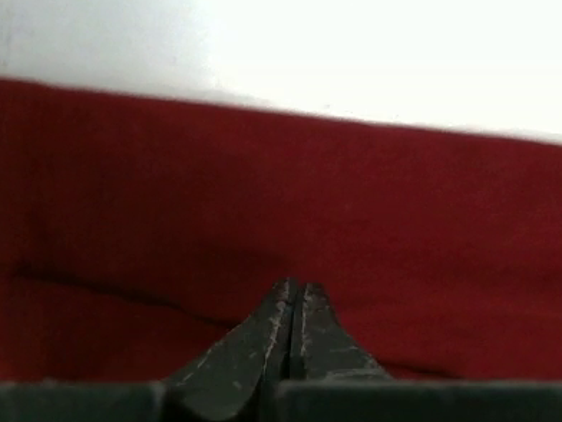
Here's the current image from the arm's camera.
Operator: how far left-right is the maroon cloth at pixel <118, 226> relative to the hand
A rough figure will do.
Robot: 0.05 m left.
